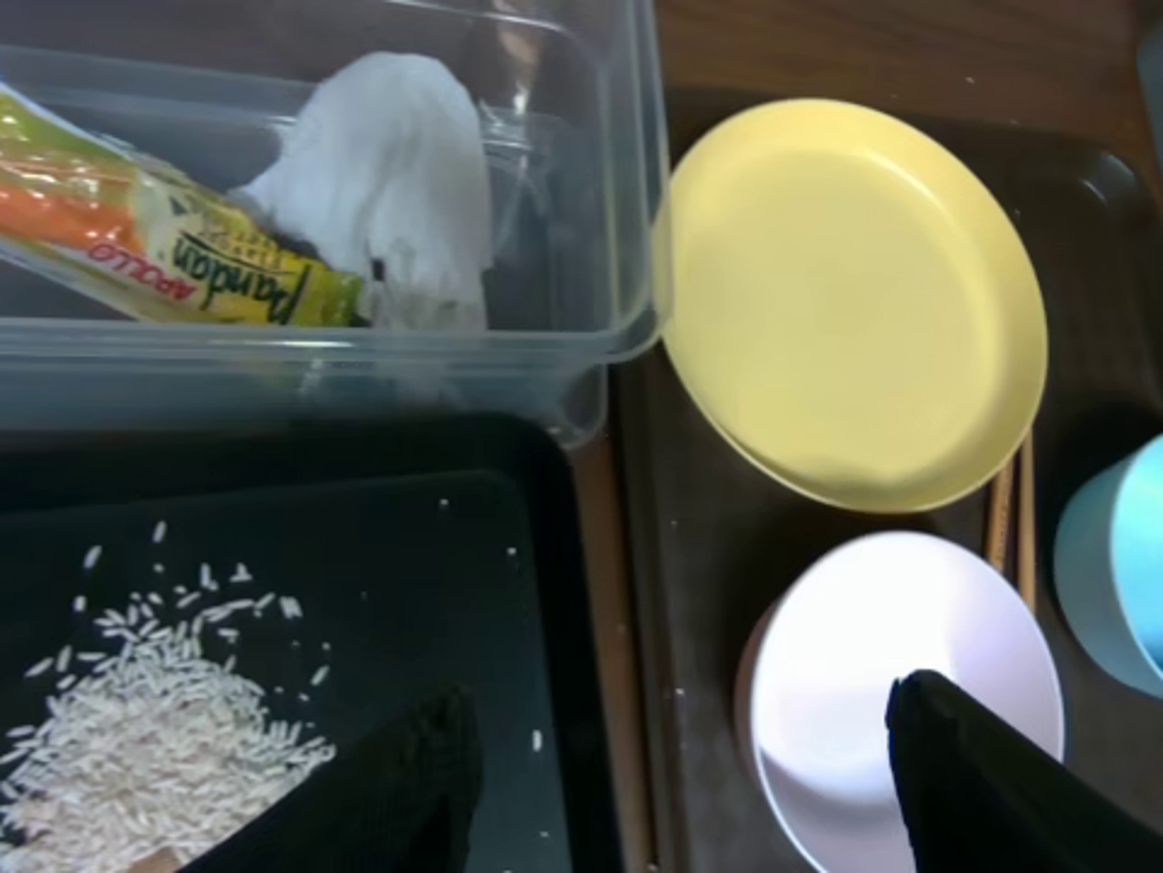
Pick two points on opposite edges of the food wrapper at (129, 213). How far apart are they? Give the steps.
Physical span ≈ 4.8 cm
Opposite edges: (97, 300), (151, 157)
Span in pixels = sqrt((151 - 97)^2 + (300 - 157)^2) = 153 px
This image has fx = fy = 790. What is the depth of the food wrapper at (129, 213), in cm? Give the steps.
Depth = focal length * physical span / span in pixels = 790 * 4.8 / 153 = 24.8 cm
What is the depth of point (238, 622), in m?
0.248
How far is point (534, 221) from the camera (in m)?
0.307
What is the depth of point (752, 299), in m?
0.331
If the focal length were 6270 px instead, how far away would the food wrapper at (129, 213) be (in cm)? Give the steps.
Depth = focal length * physical span / span in pixels = 6270 * 4.8 / 153 = 196.7 cm
